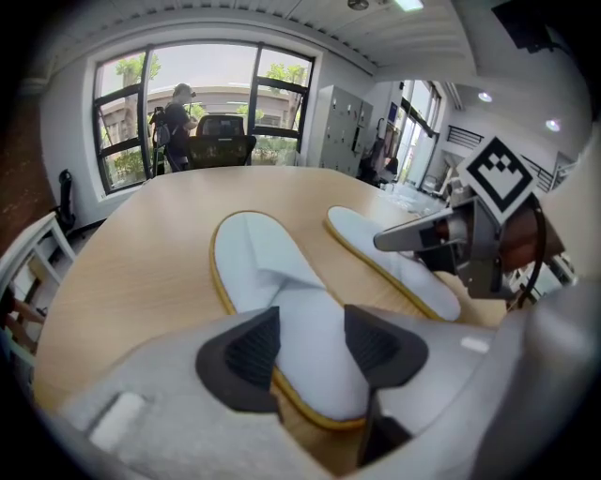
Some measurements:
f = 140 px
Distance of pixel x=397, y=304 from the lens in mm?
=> 126 mm
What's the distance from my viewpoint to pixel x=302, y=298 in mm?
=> 108 mm
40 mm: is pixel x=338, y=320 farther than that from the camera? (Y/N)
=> Y
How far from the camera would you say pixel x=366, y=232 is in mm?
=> 231 mm
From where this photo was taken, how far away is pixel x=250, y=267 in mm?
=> 119 mm
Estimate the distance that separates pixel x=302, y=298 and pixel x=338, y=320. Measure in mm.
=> 33 mm
